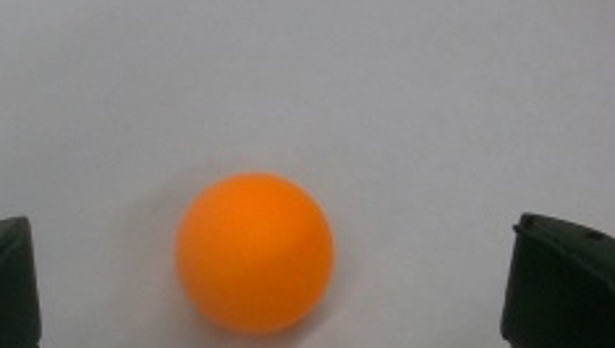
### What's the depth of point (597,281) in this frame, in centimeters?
Somewhere near 6.6cm.

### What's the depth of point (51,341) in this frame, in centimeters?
Somewhere near 13.6cm.

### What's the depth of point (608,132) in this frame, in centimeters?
Somewhere near 22.2cm.

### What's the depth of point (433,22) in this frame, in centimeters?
Somewhere near 22.9cm.

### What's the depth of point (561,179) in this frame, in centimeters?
Somewhere near 20.6cm.

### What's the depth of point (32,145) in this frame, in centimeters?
Somewhere near 16.2cm.

